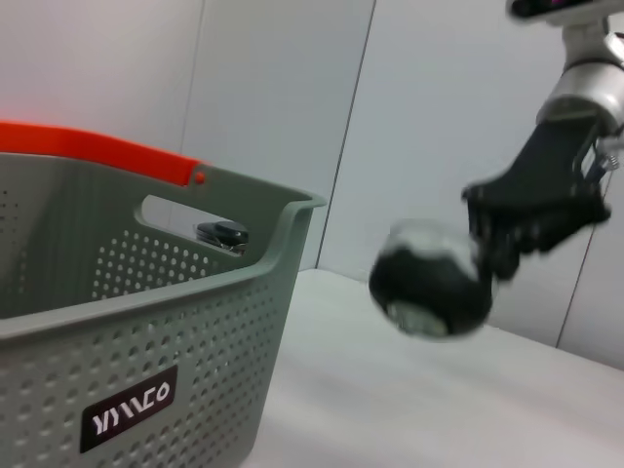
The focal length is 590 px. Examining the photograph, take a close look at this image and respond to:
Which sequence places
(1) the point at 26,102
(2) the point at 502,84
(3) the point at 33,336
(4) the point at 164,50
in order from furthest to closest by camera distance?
(2) the point at 502,84, (4) the point at 164,50, (1) the point at 26,102, (3) the point at 33,336

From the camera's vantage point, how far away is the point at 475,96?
34.59 inches

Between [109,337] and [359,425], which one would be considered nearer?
[109,337]

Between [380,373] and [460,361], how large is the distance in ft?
0.460

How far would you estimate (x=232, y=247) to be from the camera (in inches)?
22.65

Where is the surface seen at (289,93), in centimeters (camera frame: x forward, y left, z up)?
(78.2, 2.2, 19.1)

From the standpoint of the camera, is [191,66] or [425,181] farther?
[425,181]

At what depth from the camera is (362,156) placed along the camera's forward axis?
3.133ft

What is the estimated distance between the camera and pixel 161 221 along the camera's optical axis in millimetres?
643

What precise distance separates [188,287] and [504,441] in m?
0.395

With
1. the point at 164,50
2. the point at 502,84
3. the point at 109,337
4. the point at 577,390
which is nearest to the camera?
the point at 109,337

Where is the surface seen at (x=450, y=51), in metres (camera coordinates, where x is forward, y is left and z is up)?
(0.882, -0.214, 0.277)

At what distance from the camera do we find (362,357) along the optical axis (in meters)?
0.667

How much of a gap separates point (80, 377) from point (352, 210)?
0.763 meters

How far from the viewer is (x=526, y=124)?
2.813ft

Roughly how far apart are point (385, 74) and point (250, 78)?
0.298 m

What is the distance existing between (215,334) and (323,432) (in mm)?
214

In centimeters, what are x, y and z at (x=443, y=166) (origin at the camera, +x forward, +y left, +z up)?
(91.0, -21.0, 11.0)

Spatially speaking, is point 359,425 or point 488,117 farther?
point 488,117

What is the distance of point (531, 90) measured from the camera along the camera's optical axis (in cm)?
84.9

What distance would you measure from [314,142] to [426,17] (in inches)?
9.88

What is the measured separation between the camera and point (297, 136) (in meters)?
0.834

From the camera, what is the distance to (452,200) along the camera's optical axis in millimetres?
912
